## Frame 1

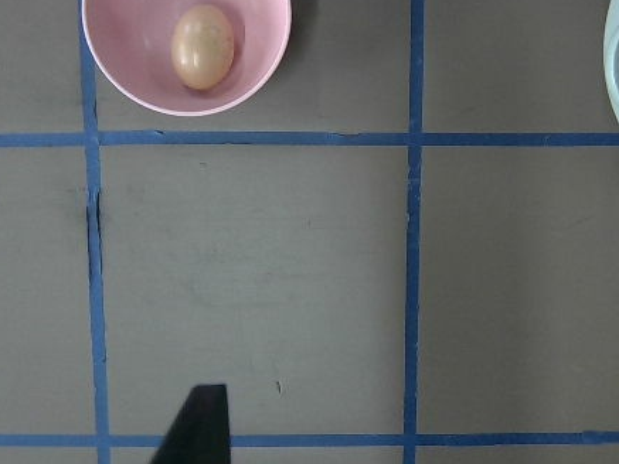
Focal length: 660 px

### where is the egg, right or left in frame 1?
left

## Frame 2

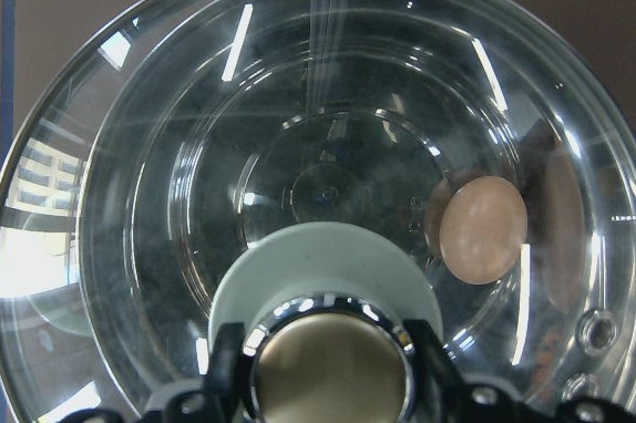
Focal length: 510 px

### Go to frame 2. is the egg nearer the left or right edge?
right

